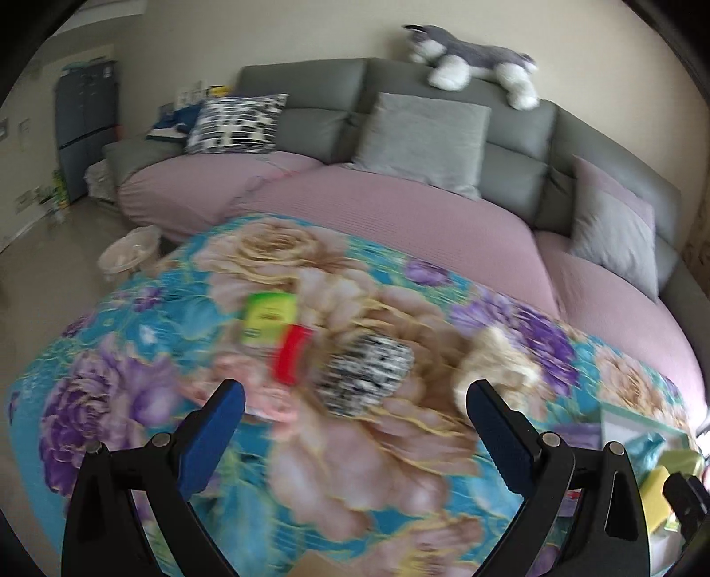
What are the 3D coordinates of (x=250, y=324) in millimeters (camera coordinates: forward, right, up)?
(244, -98, -18)

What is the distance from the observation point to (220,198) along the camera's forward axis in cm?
62.1

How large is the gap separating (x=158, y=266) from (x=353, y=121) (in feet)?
3.078

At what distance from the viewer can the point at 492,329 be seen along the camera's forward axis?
25.9 cm

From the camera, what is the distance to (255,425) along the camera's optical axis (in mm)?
196

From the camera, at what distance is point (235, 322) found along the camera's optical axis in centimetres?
26.2

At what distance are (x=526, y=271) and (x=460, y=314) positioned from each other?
249mm

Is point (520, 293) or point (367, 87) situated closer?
point (520, 293)

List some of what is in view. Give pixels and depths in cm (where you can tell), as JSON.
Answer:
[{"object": "red ring", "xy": [291, 357]}, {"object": "black-and-white speckled scrunchie", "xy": [366, 375], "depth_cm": 20.8}, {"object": "cream fluffy scrunchie", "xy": [497, 369], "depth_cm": 21.8}, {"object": "floral cloth", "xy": [133, 355], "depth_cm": 21.4}, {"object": "pale basket", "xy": [129, 253], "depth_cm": 67.4}]

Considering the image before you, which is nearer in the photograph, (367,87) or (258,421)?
(258,421)

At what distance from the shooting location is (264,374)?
217 mm

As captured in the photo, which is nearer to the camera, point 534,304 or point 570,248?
point 534,304

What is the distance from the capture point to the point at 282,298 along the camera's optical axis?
27.1 centimetres

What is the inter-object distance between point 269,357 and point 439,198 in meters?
0.583

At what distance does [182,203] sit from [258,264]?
0.541m

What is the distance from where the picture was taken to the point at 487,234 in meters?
0.521

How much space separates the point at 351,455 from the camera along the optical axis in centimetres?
19.1

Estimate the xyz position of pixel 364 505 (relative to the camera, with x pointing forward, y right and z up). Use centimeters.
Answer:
(16.2, 0.8, -14.7)
